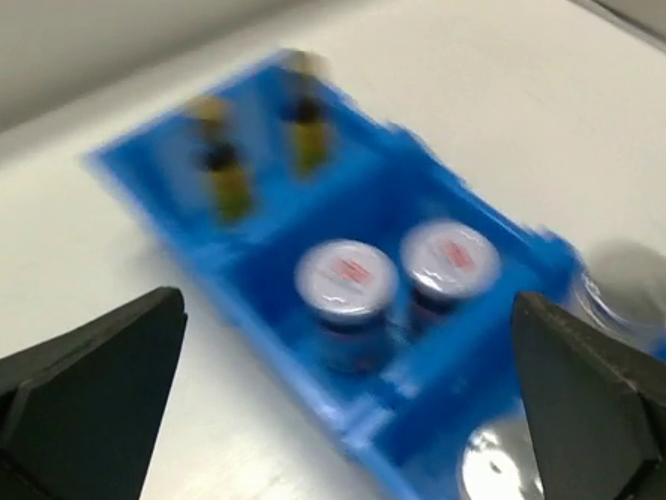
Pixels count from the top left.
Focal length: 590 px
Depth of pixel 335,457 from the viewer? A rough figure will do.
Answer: about 43cm
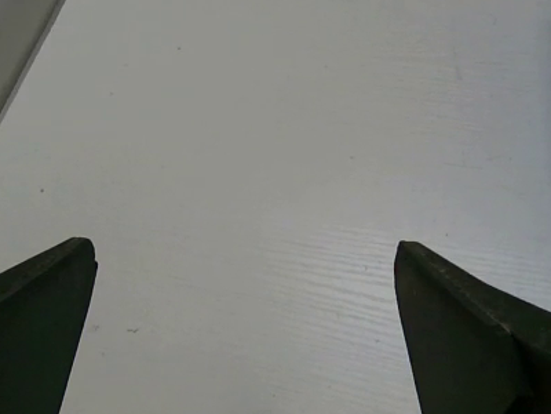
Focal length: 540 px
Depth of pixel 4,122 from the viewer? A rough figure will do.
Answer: about 46cm
